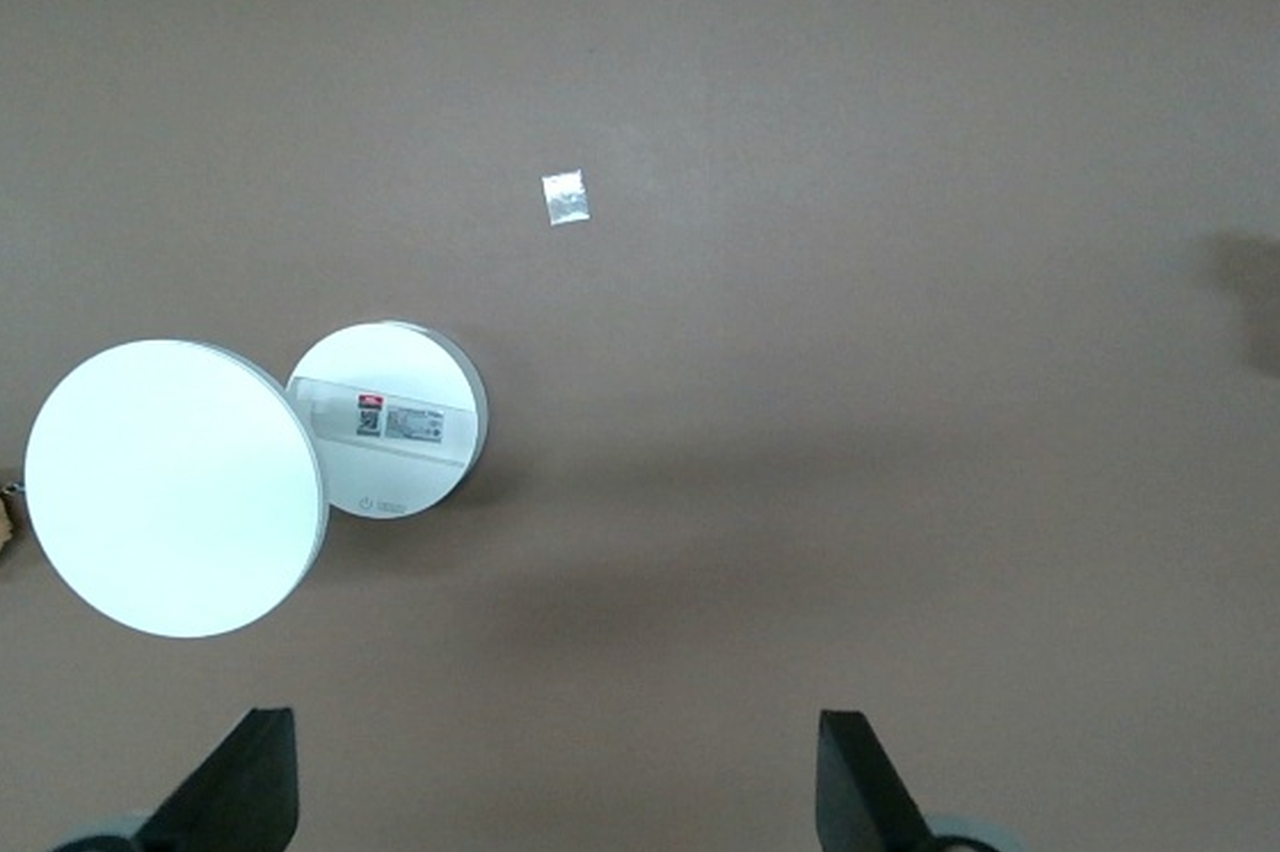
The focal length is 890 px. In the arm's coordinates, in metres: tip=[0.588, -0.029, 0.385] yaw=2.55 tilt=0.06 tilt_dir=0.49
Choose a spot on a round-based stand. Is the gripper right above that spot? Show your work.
Round-based stand: pixel (387, 396)
Where the gripper would land: (616, 406)
Gap right in the image: about -0.134 m
Gap up in the image: about 0.013 m
Image right, in the arm's axes = (cos(yaw), sin(yaw)) = (cos(2.55), sin(2.55)) = (-0.830, 0.558)
Image up, in the arm's axes = (-sin(yaw), cos(yaw)) = (-0.558, -0.830)
Move = gap right * image right + gap up * image up = -0.134 * (-0.830, 0.558) + 0.013 * (-0.558, -0.830) = (0.104, -0.086) m
Target = tip + move = (0.588, -0.029) + (0.104, -0.086) = (0.692, -0.115) m
Length of the move = sqrt(0.104^2 + (-0.086)^2) = 0.135 m
Lined up (within 0.02 m)? 0.135 >= 0.02, so no
